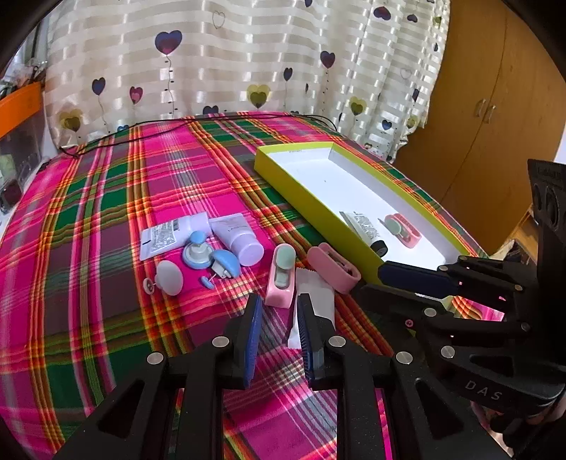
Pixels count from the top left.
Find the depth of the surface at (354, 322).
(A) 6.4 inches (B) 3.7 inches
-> A
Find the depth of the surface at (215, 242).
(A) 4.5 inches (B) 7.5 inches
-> B
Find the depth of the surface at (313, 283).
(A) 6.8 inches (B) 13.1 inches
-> A
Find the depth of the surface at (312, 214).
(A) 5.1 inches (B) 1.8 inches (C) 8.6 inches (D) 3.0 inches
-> C
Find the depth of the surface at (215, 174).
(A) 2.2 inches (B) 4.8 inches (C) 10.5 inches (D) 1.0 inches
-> C
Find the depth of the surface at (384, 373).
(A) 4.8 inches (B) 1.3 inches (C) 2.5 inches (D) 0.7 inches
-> C
